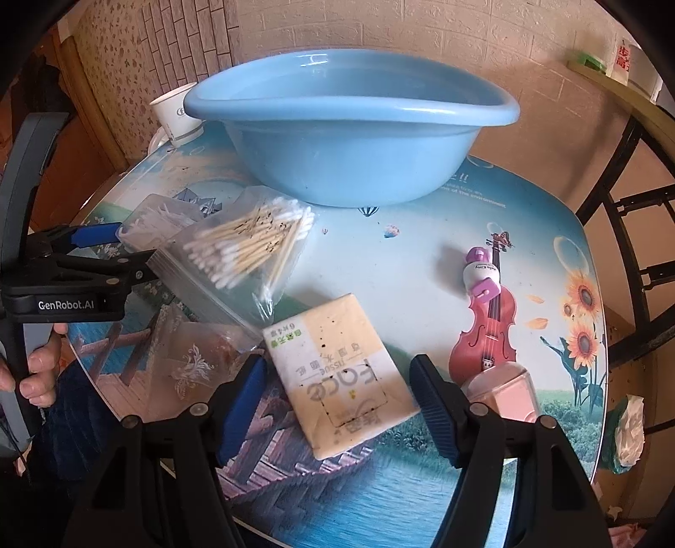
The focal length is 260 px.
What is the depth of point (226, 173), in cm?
21.9
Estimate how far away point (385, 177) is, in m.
0.139
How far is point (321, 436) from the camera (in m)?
0.088
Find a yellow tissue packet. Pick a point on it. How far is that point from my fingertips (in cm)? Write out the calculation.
Where the fingertips would meet: pixel (340, 360), depth ≈ 12.9 cm
Yellow tissue packet: pixel (338, 371), depth ≈ 10.1 cm
Forward = object depth - fingertip depth = 10.1 - 12.9 = -2.8 cm
Right of the fingertips ≈ -0.1 cm
Down from the fingertips ≈ -0.3 cm
Straight-line distance = √(forward² + right² + down²) = √((-2.8)² + (-0.1)² + (-0.3)²) = 2.8 cm
